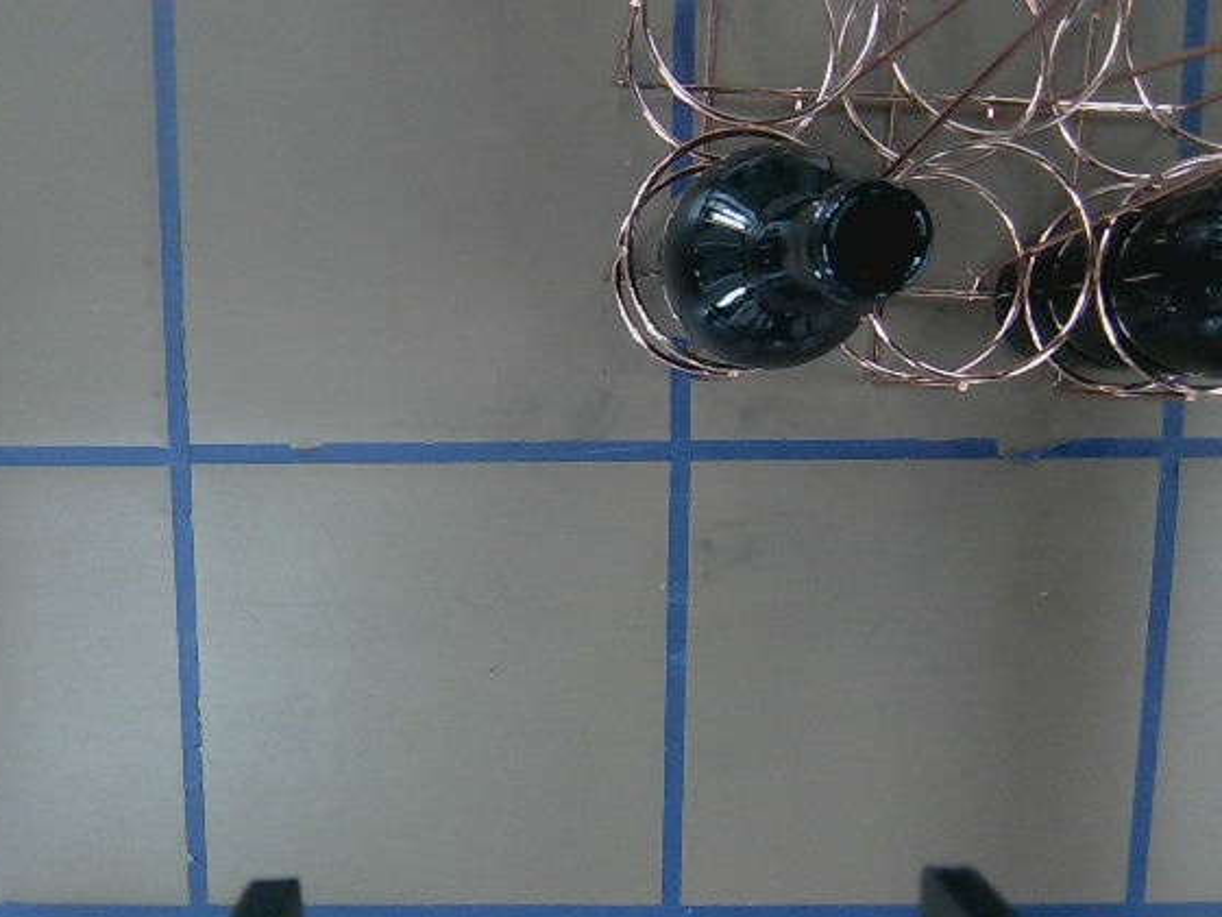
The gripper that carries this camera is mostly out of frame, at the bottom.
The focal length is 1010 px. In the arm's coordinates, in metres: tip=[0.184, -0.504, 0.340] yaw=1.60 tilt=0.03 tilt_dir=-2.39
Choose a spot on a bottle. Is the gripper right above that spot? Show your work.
Bottle: at (783, 249)
Spot straight below the gripper: (572, 595)
Offset right in the image ≈ 0.057 m
Offset up in the image ≈ 0.125 m
Image right, in the arm's axes = (cos(yaw), sin(yaw)) = (cos(1.60), sin(1.60)) = (-0.029, 1.000)
Image up, in the arm's axes = (-sin(yaw), cos(yaw)) = (-1.000, -0.029)
Move = offset right · image right + offset up · image up = 0.057 · (-0.029, 1.000) + 0.125 · (-1.000, -0.029) = (-0.127, 0.053) m
New position = tip + move = (0.184, -0.504) + (-0.127, 0.053) = (0.057, -0.451) m
Length of the move = √((-0.127)² + 0.053²) = 0.138 m
Lined up (within 0.02 m)? 0.138 ≥ 0.02, so no
